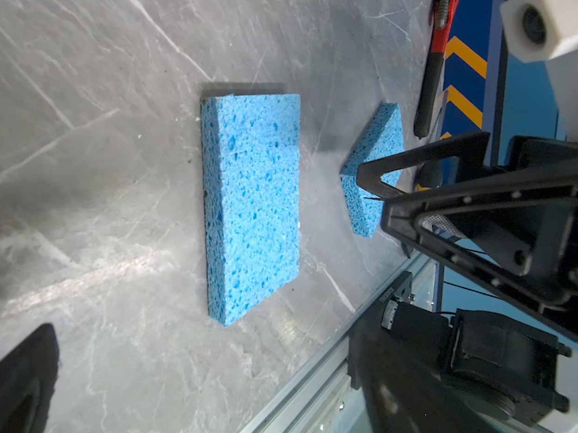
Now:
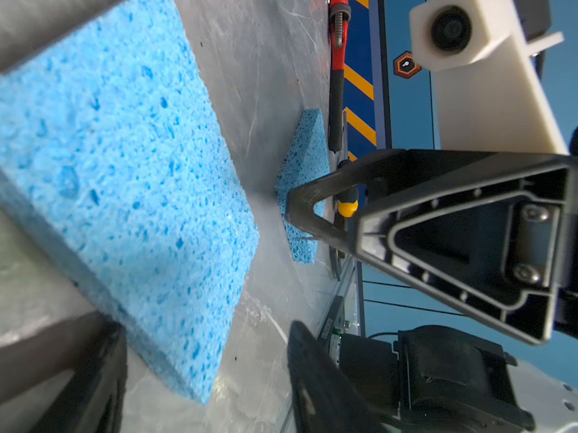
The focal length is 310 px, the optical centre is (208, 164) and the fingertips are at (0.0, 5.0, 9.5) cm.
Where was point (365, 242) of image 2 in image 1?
[394, 223]
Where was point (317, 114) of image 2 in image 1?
[395, 108]
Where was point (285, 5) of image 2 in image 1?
[370, 12]
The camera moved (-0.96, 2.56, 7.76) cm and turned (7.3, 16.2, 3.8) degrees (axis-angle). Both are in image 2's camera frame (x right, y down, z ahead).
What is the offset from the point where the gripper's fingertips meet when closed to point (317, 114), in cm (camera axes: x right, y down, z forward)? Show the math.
In image 1: (395, 108)
Lens distortion: small
Corrected for the turn = (395, 108) rotated by (-7.3, -16.2, -3.8) degrees = (286, 144)
Disparity in x = 286 - 317 = -31 px
Pixels from centre = 286 - 208 = 78 px
Depth = (focal length · move right - pixels from centre · move ahead) / disparity = (310 · (-0.96) - 78 · 7.76) / (-31) = (-297.6 - 605.28) / (-31) = -902.88 / (-31) = 29.1 cm
Right of the camera ≈ 10.2 cm
Down from the camera ≈ -4.5 cm
Offset = (right, down, depth) - fingertips = (10.2, -4.5, 29.1) - (0.0, 5.0, 9.5) = (10.2, -9.5, 19.6) cm
Between the fingers? no
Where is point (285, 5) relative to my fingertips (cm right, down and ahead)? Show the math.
In image 1: (370, 12)
Lens distortion: small
Corrected for the turn = (370, 12) rotated by (-7.3, -16.2, -3.8) degrees = (258, 63)
Disparity in y = 63 - 5 = 58 px
Pixels from centre = 63 - 164 = -101 px
Depth = (focal length · move down - pixels from centre · move ahead) / disparity = (310 · 2.56 - (-101) · 7.76) / 58 = (793.6 - (-783.76)) / 58 = 1577.36 / 58 = 27.2 cm
Right of the camera ≈ 6.8 cm
Down from the camera ≈ -13.1 cm
Offset = (right, down, depth) - fingertips = (6.8, -13.1, 27.2) - (0.0, 5.0, 9.5) = (6.8, -18.1, 17.7) cm
Between the fingers? no
